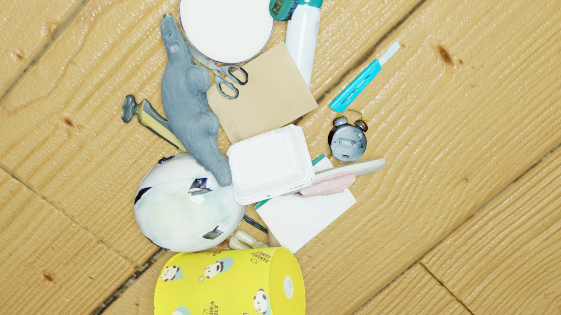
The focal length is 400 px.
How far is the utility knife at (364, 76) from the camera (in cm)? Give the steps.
Edges: (399, 44), (333, 110)
Actual span across the line of sight ≈ 20.4 cm
Apparent span = √((399 − 333)² + (110 − 44)²) = 93 px
Depth = focal length × actual span ÷ apparent span = 400 × 20.4 ÷ 93 = 87.7 cm
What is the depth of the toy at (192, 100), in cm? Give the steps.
Edges: (169, 14), (202, 166)
Actual span across the line of sight ≈ 31.7 cm
Apparent span = √((202 − 169)² + (166 − 14)²) = 156 px
Depth = focal length × actual span ÷ apparent span = 400 × 31.7 ÷ 156 = 81.3 cm
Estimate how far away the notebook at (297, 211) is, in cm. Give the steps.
Edges: (262, 220), (333, 166)
Actual span across the line of sight ≈ 20.8 cm
Apparent span = √((333 − 262)² + (220 − 166)²) = 89 px
Depth = focal length × actual span ÷ apparent span = 400 × 20.8 ÷ 89 = 93.5 cm
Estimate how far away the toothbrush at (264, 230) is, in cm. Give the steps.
Edges: (242, 217), (279, 243)
Actual span across the line of sight ≈ 11.1 cm
Apparent span = √((279 − 242)² + (243 − 217)²) = 45 px
Depth = focal length × actual span ÷ apparent span = 400 × 11.1 ÷ 45 = 98.7 cm
